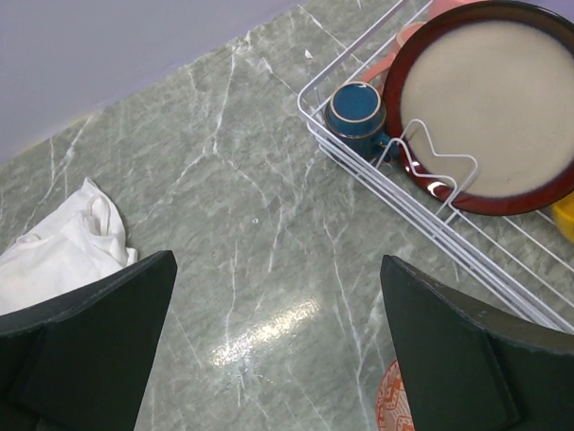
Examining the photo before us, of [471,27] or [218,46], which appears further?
[218,46]

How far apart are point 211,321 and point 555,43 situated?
0.437 meters

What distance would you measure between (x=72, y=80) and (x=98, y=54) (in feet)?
0.167

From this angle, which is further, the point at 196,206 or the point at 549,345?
the point at 196,206

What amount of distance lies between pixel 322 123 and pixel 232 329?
0.923ft

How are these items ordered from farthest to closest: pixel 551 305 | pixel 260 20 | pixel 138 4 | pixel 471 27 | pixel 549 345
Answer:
1. pixel 260 20
2. pixel 138 4
3. pixel 551 305
4. pixel 471 27
5. pixel 549 345

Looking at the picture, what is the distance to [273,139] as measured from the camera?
49.5cm

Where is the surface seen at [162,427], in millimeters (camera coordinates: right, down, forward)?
(-137, 234, 404)

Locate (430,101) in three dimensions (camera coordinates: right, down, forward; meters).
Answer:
(0.151, -0.120, 0.388)

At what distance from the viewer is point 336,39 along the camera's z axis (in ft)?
1.740

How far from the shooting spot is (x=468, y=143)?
1.247 feet

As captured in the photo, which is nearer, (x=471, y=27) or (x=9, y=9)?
(x=471, y=27)

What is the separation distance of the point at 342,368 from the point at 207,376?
151mm

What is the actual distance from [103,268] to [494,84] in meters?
0.472

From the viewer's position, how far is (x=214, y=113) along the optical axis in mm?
520

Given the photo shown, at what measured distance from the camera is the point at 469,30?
34.9 cm

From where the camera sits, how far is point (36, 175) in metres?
0.530

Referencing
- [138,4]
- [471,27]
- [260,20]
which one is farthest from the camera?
[260,20]

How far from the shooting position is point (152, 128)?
527 millimetres

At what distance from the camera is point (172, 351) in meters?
0.428

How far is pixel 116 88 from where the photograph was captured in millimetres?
539

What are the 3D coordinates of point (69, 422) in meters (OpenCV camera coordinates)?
(-0.048, 0.046, 0.081)

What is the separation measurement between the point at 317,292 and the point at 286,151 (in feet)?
0.611
